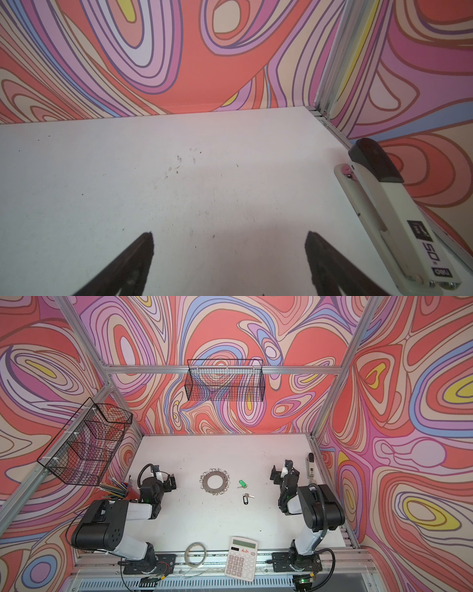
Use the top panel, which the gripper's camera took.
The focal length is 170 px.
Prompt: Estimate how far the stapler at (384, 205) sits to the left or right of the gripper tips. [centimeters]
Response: right 16.3 centimeters

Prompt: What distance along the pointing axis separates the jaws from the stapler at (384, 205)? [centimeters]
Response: 7.0 centimeters

